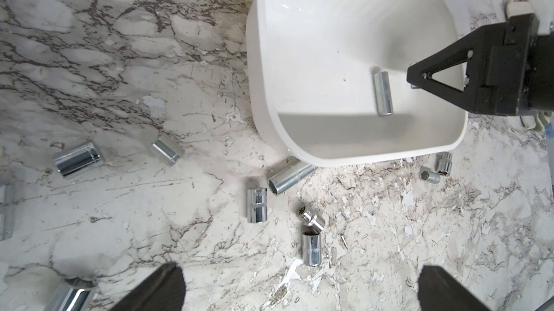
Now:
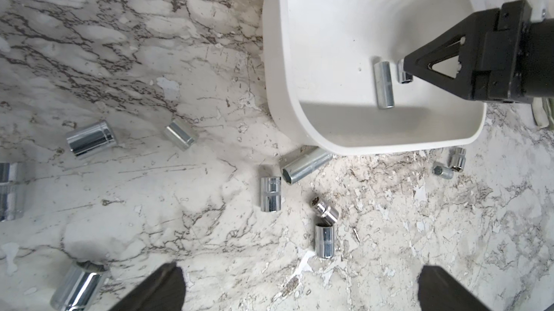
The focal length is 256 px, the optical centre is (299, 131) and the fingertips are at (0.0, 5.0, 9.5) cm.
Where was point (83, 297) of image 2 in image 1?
out of view
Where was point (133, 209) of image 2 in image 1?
[120, 224]
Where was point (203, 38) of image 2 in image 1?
[188, 56]
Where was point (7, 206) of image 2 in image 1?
out of view
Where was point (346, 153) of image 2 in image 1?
[326, 165]
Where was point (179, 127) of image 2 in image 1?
[165, 143]
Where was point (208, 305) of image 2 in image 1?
out of view
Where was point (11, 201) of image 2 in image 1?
[0, 222]
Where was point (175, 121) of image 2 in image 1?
[161, 138]
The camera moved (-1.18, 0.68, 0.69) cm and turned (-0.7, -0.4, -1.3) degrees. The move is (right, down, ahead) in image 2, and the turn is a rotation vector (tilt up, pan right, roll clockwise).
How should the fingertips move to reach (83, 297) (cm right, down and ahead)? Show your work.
In image 1: out of view, so can't triangulate
Depth by eye: about 14.2 cm
Right of the camera: about -12.1 cm
Down from the camera: about 8.6 cm
Offset = (right, down, depth) - fingertips = (-12.1, 8.6, 14.2) - (0.0, 5.0, 9.5) = (-12.1, 3.6, 4.7) cm
Is that point where the fingertips would close? no
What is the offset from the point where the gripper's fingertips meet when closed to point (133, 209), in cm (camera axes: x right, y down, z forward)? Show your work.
In image 1: (120, 224)
Lens distortion: small, but non-square pixels can throw off triangulation
Depth by eye: about 17.0 cm
Right of the camera: about -11.1 cm
Down from the camera: about 4.8 cm
Offset = (right, down, depth) - fingertips = (-11.1, 4.8, 17.0) - (0.0, 5.0, 9.5) = (-11.1, -0.2, 7.5) cm
Is that point where the fingertips would close? no
